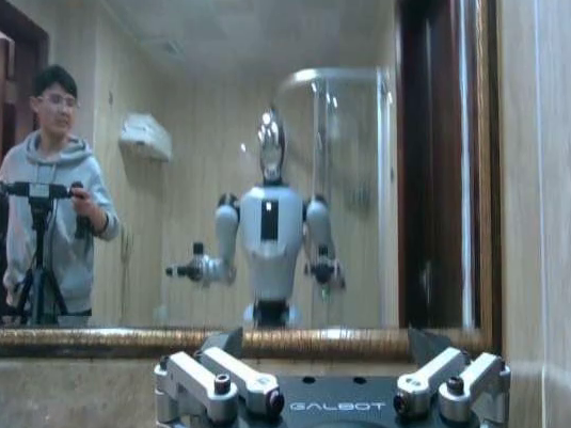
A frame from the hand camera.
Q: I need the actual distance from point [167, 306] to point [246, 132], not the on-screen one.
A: Approximately 99.8 cm.
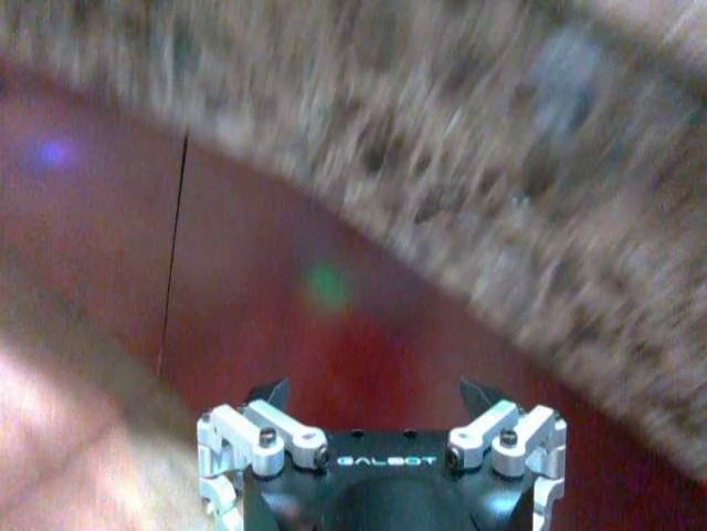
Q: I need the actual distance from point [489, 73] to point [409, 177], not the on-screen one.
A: Approximately 9.0 cm.
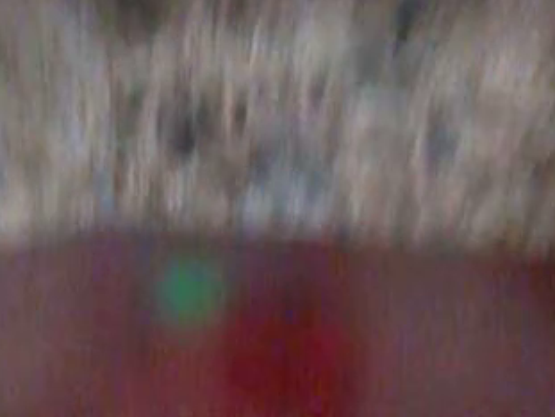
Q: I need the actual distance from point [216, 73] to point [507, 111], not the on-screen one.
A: Approximately 18.9 cm.
